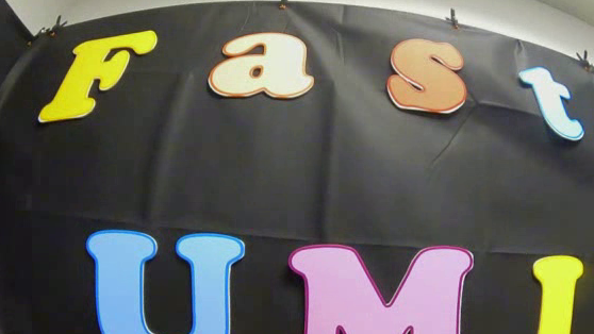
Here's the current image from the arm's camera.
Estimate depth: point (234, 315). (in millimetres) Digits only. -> 564
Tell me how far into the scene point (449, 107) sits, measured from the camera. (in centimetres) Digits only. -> 76.0
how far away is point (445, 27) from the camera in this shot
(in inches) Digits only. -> 35.6
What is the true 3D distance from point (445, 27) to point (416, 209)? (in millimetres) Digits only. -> 681
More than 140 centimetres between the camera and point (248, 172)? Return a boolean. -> False
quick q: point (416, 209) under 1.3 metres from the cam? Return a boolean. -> True
